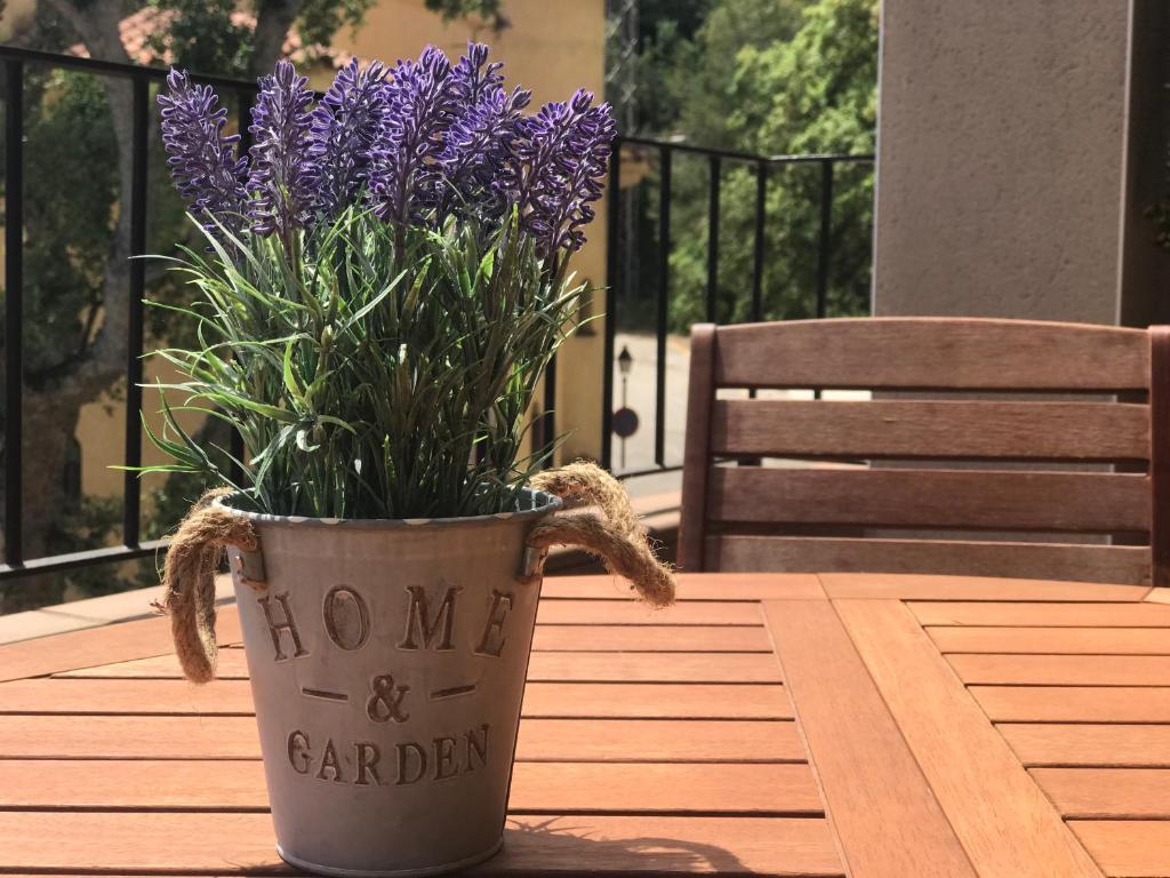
Question: How far is the chair slat near (932, 431) from where the picture was taken? Answer in a sentence.
Answer: In this image, the depth of the chair slat near (932, 431) is roughly 1.93 m.

Question: Along its longest axis, how long is the chair slat near (932, 431)? Answer in a sentence.
Answer: End to end, the chair slat near (932, 431) spans about 0.38 m.

